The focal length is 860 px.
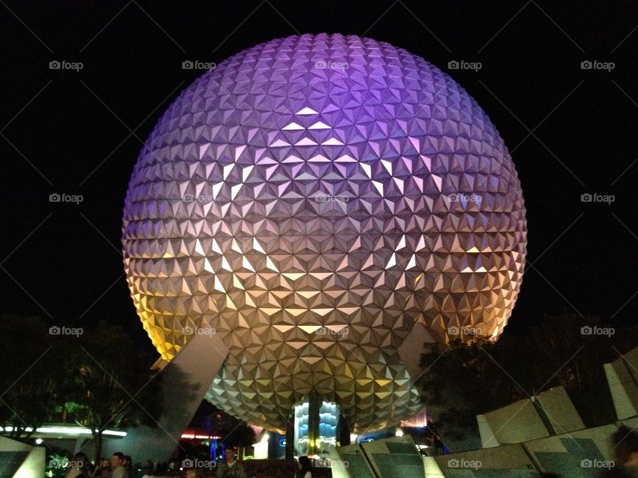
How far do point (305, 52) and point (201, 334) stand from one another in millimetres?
10979

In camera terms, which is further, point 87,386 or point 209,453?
point 209,453

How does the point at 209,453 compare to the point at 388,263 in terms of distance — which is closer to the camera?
the point at 388,263

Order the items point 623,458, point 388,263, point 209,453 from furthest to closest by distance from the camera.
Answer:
point 209,453 → point 388,263 → point 623,458

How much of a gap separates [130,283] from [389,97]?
12.0 metres

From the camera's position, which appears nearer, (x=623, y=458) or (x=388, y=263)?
(x=623, y=458)

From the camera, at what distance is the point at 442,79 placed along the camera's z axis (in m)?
32.5

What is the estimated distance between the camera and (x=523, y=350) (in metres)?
31.6

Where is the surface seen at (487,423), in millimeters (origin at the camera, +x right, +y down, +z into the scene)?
(3747, 4116, 19031)

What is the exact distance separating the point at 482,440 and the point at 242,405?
13.5 meters

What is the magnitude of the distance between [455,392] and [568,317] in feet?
23.5

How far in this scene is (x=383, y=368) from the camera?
1172 inches

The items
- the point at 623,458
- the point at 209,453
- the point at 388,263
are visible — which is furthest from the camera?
the point at 209,453

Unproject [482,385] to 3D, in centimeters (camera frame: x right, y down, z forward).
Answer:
(576, 516, 3011)

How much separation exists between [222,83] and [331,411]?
12.6 m

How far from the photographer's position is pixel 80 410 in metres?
30.7

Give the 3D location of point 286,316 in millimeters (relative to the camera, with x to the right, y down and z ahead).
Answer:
(-1081, 2596, 28688)

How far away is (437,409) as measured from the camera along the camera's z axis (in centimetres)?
3002

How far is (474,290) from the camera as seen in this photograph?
99.0 feet

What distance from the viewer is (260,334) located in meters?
29.1

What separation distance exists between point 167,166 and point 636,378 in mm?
19627

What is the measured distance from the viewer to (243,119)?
29703 millimetres

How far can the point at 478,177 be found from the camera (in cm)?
3034
